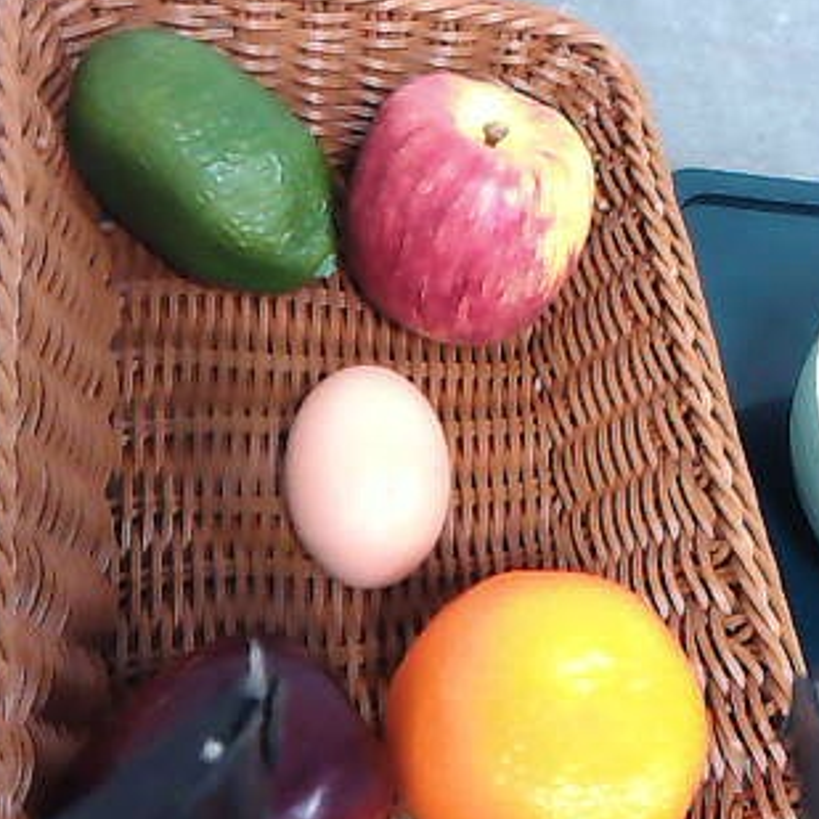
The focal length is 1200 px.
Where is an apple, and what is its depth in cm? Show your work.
Location: (470, 192)
Endpoints: (427, 333), (508, 89)
Span in pixels = sqrt((508 - 427)^2 + (333 - 89)^2) = 257 px
True span ≈ 7.5 cm
Distance = focal length * true span / span in pixels = 1200 * 7.5 / 257 = 35.0 cm
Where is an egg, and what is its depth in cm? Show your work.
Location: (364, 451)
Endpoints: (367, 367), (367, 587)
Span in pixels = 587 - 367 = 220 px
True span ≈ 6.0 cm
Distance = focal length * true span / span in pixels = 1200 * 6.0 / 220 = 32.7 cm
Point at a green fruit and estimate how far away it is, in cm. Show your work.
Location: (192, 157)
Endpoints: (145, 243), (267, 90)
Span in pixels = sqrt((267 - 145)^2 + (243 - 90)^2) = 196 px
True span ≈ 5.6 cm
Distance = focal length * true span / span in pixels = 1200 * 5.6 / 196 = 34.3 cm
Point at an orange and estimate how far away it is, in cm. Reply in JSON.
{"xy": [547, 722], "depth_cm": 27.0}
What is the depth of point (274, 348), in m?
0.36
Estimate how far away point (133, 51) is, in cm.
32.4
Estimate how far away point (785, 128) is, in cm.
50.8
